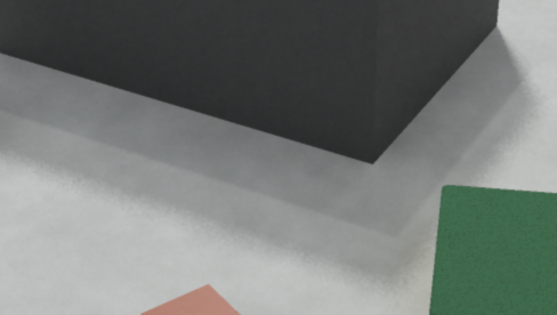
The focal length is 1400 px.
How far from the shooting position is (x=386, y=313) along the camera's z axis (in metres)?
0.751

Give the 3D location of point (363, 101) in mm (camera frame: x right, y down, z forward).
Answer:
(51, -34, 845)

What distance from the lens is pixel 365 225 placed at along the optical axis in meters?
0.816

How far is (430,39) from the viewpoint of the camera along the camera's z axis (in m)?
0.897

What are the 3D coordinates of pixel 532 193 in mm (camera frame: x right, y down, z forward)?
(140, 20, 776)

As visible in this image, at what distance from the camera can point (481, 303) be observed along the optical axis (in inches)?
27.54

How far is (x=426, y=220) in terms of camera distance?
2.686 ft

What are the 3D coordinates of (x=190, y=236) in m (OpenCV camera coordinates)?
(-0.051, 0.046, 0.809)

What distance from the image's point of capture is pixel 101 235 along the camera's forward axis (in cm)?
81.1

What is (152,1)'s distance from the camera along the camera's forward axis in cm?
89.1

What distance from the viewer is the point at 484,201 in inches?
30.34

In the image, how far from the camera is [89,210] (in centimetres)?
83.1
